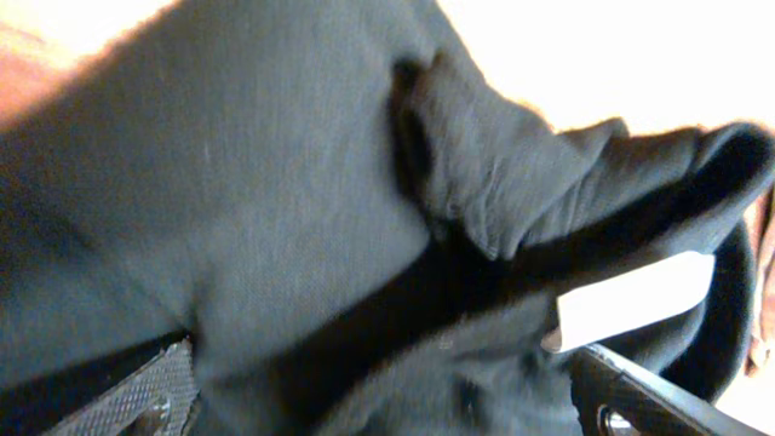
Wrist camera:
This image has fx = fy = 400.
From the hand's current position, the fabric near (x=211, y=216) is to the left.
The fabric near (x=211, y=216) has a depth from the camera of 10.6 cm.
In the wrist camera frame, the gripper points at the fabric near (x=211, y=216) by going up.
